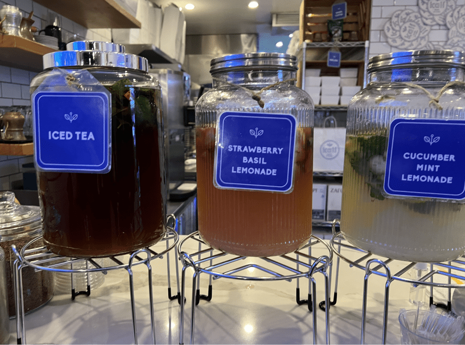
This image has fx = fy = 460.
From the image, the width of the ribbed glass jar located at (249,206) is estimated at 0.175 m.
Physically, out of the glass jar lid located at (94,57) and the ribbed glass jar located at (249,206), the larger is the ribbed glass jar.
